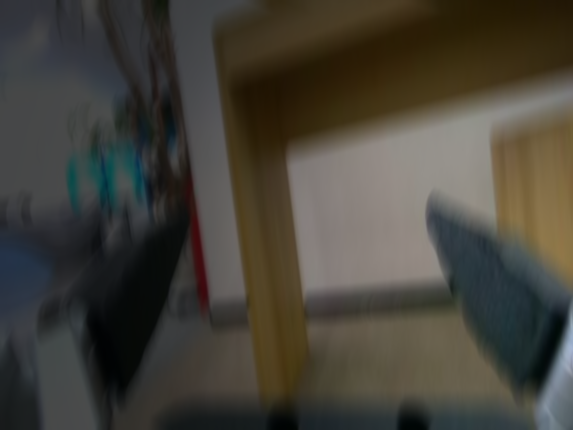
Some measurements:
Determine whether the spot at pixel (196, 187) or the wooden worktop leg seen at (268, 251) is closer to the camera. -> the wooden worktop leg seen at (268, 251)
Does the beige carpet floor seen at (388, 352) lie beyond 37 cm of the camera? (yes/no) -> yes
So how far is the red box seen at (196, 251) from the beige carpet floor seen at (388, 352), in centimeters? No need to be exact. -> approximately 109 cm
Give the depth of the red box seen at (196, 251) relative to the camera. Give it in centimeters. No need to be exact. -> approximately 159 cm
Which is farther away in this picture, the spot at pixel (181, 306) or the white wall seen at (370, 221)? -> the spot at pixel (181, 306)
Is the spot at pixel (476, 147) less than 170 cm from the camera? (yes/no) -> yes
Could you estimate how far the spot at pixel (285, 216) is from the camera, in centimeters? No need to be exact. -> approximately 94 cm
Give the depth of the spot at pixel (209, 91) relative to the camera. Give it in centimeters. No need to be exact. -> approximately 133 cm
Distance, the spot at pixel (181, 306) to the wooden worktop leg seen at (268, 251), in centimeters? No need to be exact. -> approximately 112 cm
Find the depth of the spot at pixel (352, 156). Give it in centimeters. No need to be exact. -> approximately 118 cm
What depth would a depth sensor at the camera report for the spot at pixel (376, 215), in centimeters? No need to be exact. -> approximately 117 cm
